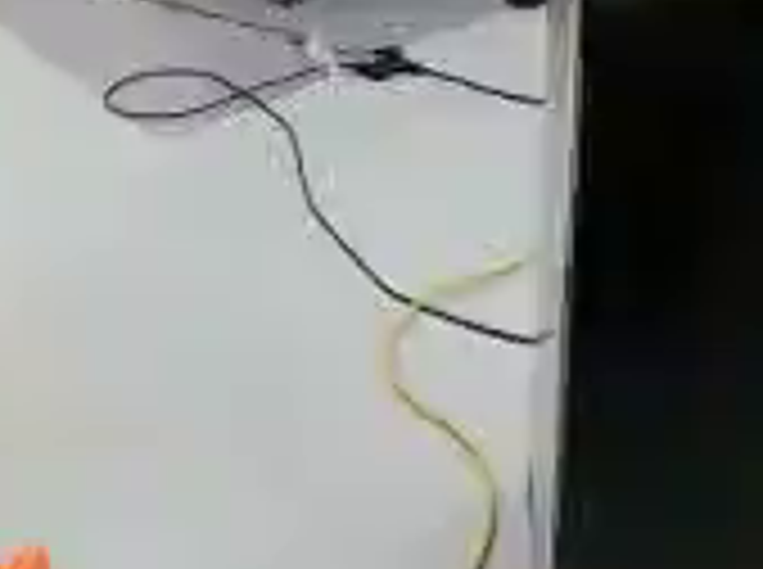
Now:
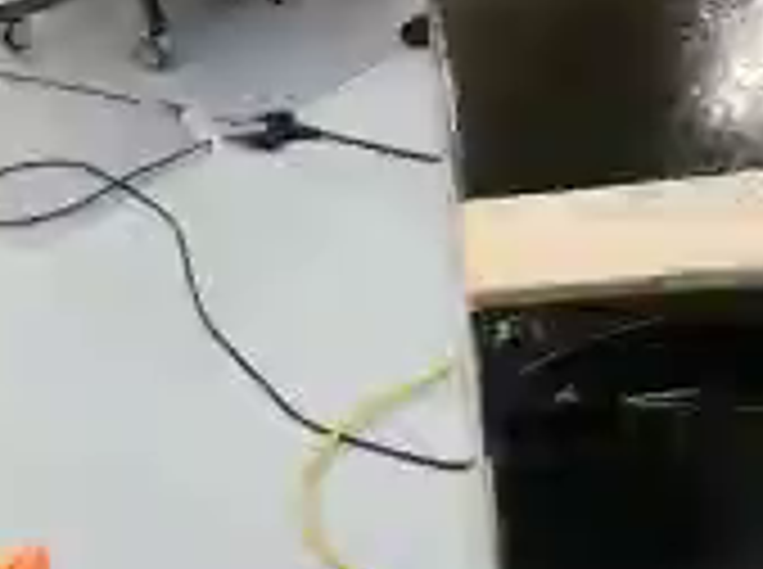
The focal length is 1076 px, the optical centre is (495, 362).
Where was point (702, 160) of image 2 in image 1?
out of view
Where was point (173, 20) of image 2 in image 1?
out of view
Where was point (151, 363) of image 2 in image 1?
[262, 236]
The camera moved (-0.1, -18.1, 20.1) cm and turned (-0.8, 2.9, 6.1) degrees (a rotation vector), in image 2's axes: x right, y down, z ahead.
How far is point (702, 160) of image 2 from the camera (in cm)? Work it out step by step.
Match in image 1: out of view, so can't triangulate
Depth ~ 37.0 cm
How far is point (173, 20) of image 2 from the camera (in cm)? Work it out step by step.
Match in image 1: out of view, so can't triangulate
Depth ~ 232.8 cm
